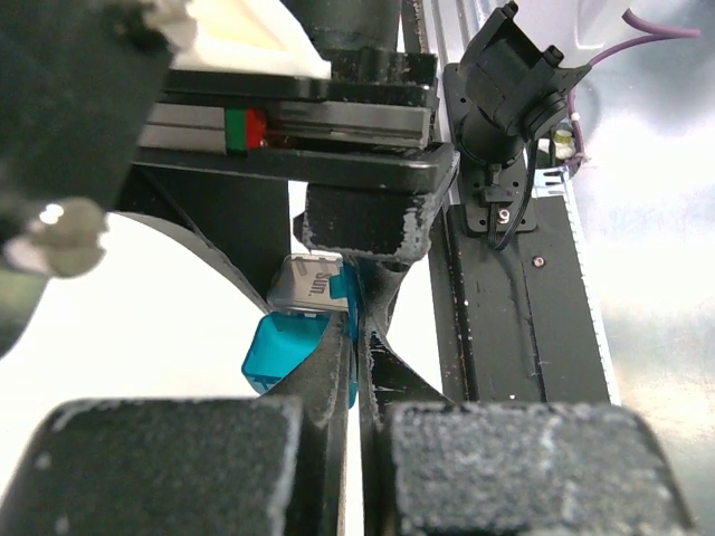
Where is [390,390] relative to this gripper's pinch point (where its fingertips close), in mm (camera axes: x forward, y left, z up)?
(-66, -7, -5)

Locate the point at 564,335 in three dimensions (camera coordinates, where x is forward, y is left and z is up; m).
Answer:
(0.399, -0.187, -0.059)

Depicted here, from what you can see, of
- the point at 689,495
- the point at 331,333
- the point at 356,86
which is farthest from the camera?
the point at 689,495

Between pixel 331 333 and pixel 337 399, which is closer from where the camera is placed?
pixel 337 399

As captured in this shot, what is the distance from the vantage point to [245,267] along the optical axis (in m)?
0.156

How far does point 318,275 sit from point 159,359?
10.11 inches

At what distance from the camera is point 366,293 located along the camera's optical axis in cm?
14.3

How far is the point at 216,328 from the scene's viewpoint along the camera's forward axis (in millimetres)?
381

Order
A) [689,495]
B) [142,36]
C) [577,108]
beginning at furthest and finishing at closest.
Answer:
[577,108]
[689,495]
[142,36]

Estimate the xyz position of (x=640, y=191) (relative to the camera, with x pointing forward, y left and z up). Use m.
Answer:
(0.452, -0.292, 0.084)

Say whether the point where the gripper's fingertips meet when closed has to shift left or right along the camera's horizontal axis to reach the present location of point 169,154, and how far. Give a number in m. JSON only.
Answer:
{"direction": "left", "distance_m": 0.037}

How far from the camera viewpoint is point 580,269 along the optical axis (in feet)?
1.379

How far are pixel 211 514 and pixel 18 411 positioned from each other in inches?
16.91

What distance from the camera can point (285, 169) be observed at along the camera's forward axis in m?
0.079

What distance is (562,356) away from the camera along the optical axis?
15.45 inches

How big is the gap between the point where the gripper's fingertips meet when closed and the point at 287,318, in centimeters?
3.3

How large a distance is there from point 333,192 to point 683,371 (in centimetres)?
45.2

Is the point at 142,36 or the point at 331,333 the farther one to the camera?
the point at 331,333

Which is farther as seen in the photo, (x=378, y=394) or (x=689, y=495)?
(x=689, y=495)

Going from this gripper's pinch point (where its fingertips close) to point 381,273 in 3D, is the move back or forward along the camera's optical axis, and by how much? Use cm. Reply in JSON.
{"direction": "back", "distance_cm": 1.9}

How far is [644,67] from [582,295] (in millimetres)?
298

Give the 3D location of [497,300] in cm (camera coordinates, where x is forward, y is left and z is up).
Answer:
(40.6, -12.7, -2.8)

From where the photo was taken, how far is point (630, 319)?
410 millimetres

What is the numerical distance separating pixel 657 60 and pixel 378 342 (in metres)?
0.583

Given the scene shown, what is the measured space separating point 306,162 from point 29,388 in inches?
15.81

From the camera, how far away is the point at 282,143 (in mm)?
82

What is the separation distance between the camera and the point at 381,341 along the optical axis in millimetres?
116
